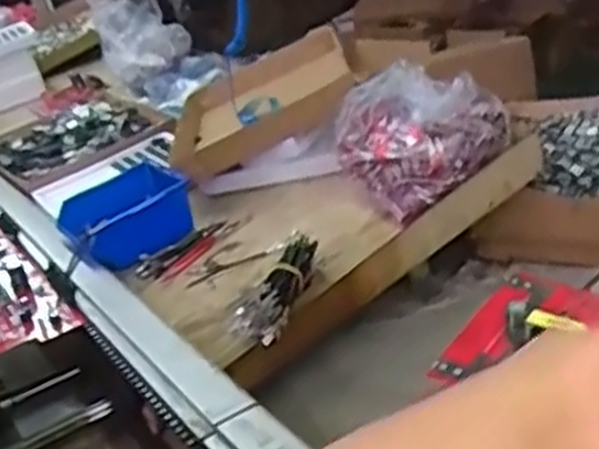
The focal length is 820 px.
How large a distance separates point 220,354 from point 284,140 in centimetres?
30.8

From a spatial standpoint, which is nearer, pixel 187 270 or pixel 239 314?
pixel 239 314

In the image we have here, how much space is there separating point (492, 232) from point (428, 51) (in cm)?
122.0

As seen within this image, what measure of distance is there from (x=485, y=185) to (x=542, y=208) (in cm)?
8.2

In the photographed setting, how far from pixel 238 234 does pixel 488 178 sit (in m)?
0.270

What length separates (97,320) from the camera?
2.518 feet

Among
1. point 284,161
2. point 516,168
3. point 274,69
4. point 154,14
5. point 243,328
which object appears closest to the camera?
point 243,328

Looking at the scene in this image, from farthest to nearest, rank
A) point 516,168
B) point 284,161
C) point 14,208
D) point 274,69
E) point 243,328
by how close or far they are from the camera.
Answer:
point 14,208, point 274,69, point 284,161, point 516,168, point 243,328

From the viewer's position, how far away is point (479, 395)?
18.3 centimetres

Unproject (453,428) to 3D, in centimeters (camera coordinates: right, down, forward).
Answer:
(3.3, 4.4, 17.8)

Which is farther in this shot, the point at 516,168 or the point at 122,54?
the point at 122,54

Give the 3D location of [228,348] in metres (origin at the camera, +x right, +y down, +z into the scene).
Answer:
(-0.061, 0.107, 0.710)

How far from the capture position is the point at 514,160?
0.803m

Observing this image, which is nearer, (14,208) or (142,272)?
(142,272)

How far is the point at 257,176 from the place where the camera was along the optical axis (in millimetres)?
954

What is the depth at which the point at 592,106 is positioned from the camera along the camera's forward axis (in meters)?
1.050

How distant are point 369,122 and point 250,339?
0.823 feet

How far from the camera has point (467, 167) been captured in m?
0.800

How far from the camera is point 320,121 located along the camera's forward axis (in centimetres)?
94.0

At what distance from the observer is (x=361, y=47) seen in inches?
80.60

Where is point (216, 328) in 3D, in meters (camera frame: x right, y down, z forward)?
(-0.075, 0.094, 0.740)

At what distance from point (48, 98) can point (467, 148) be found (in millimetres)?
1055

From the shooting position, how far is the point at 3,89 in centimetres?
165.6
